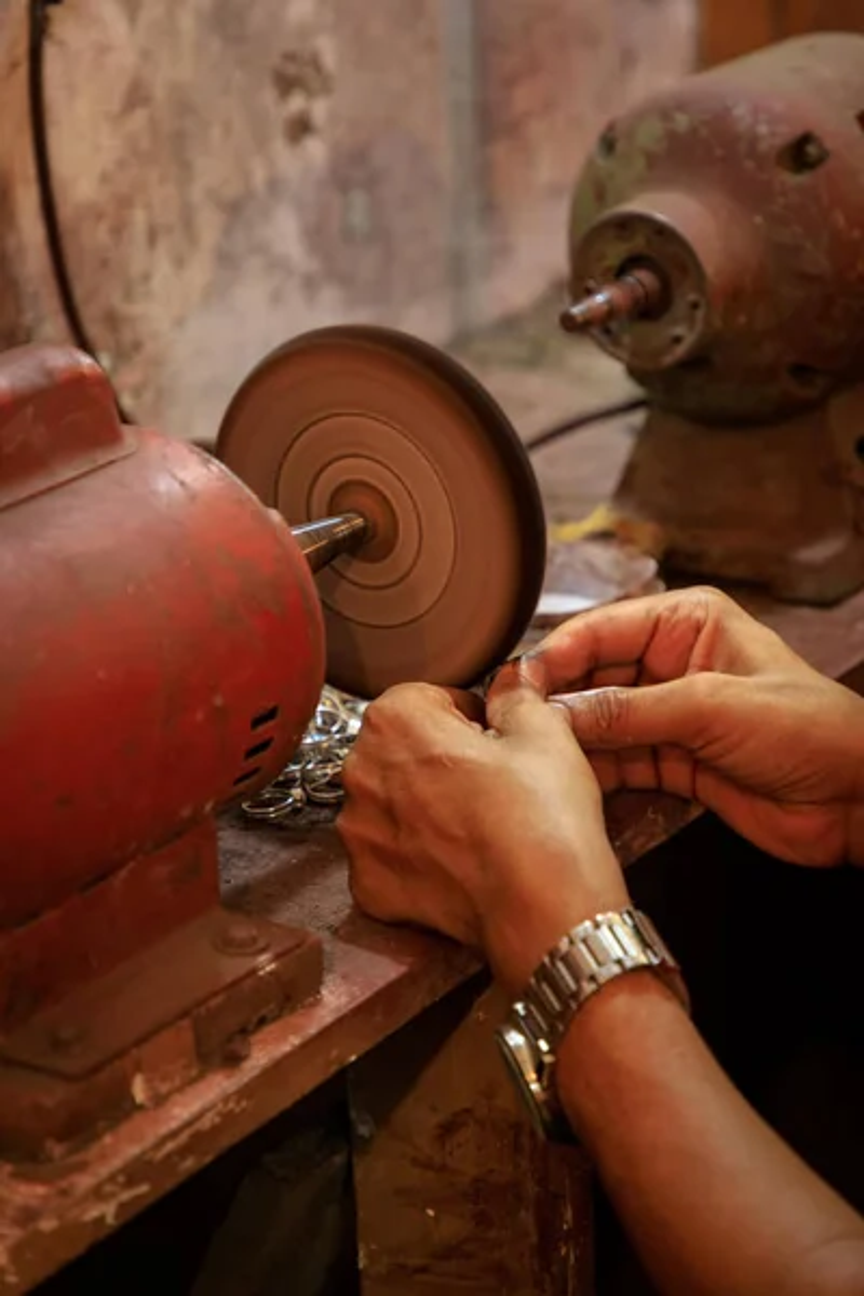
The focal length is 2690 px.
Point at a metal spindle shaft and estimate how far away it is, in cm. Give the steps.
Location: (616, 301)
Edge pixels: (562, 325), (662, 281)
Apparent span = sqrt((662 - 562)^2 + (325 - 281)^2) = 109 px
Real span: about 5.1 cm
Depth = focal length * real span / apparent span = 2690 * 5.1 / 109 = 125.9 cm
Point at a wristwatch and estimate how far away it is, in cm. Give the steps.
Location: (569, 996)
Edge pixels: (519, 1091), (638, 910)
Apparent span = sqrt((638 - 519)^2 + (1091 - 910)^2) = 217 px
Real span: about 7.2 cm
Depth = focal length * real span / apparent span = 2690 * 7.2 / 217 = 89.3 cm
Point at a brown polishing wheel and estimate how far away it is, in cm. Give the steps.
Location: (409, 500)
Edge pixels: (305, 335), (487, 672)
Apparent span = sqrt((487 - 305)^2 + (672 - 335)^2) = 383 px
Real span: about 15.2 cm
Depth = focal length * real span / apparent span = 2690 * 15.2 / 383 = 106.8 cm
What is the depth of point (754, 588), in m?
1.35
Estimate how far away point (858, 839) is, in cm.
101.5
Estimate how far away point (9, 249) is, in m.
1.41
